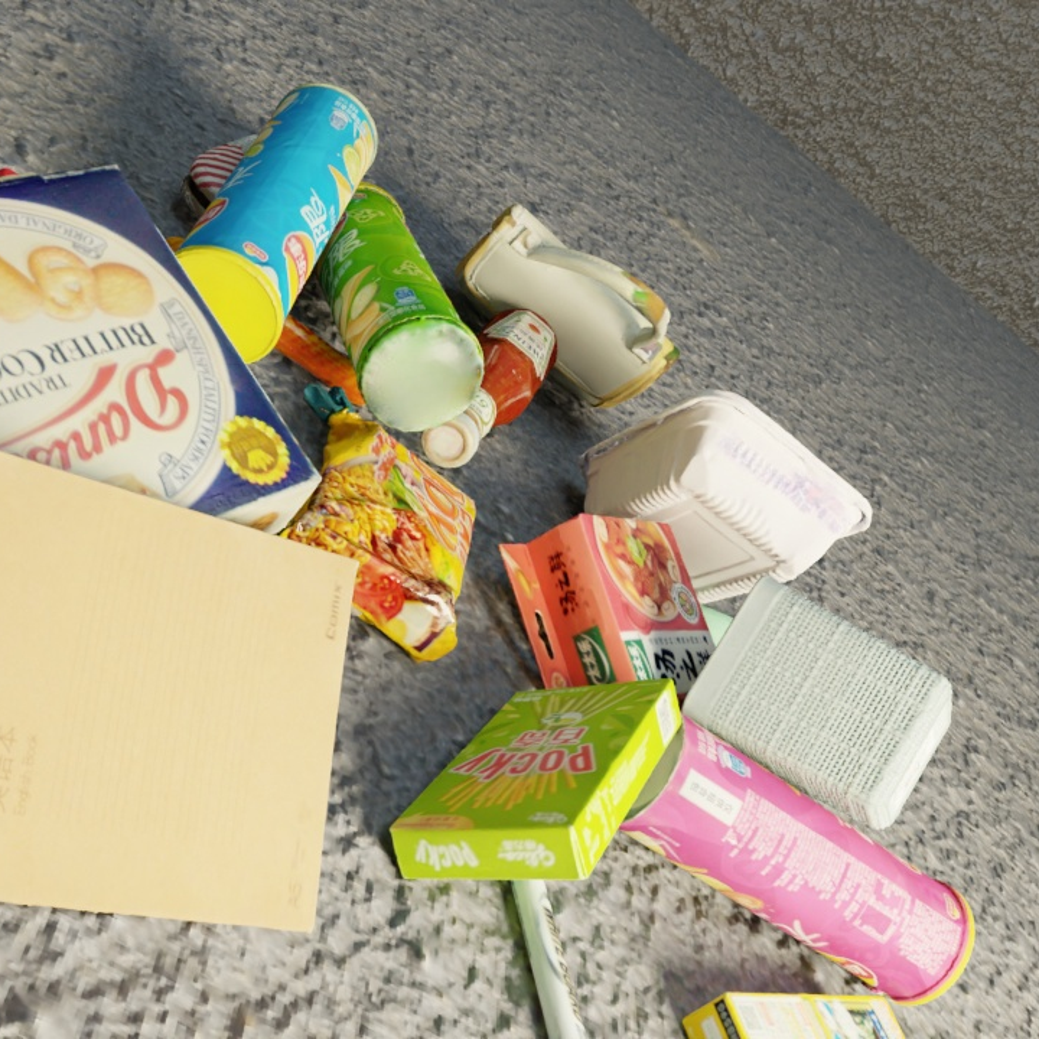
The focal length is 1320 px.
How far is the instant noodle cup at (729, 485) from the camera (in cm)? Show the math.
Edge pixels: (626, 428), (806, 570)
True span across the view ≈ 14.7 cm
Span in the image = √((806 − 626)² + (570 − 428)²) = 229 px
Distance = focal length × true span / span in the image = 1320 × 14.7 / 229 = 84.7 cm
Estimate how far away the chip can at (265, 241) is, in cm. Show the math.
Edge pixels: (346, 90), (220, 326)
True span across the view ≈ 15.4 cm
Span in the image = √((346 − 220)² + (326 − 90)²) = 268 px
Distance = focal length × true span / span in the image = 1320 × 15.4 / 268 = 75.9 cm
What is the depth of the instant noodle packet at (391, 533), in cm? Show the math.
Edge pixels: (339, 407), (437, 659)
True span across the view ≈ 14.3 cm
Span in the image = √((437 − 339)² + (659 − 407)²) = 270 px
Distance = focal length × true span / span in the image = 1320 × 14.3 / 270 = 69.9 cm
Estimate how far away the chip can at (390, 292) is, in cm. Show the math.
Edge pixels: (346, 213), (463, 412)
True span across the view ≈ 14.0 cm
Span in the image = √((463 − 346)² + (412 − 213)²) = 231 px
Distance = focal length × true span / span in the image = 1320 × 14.0 / 231 = 80.0 cm
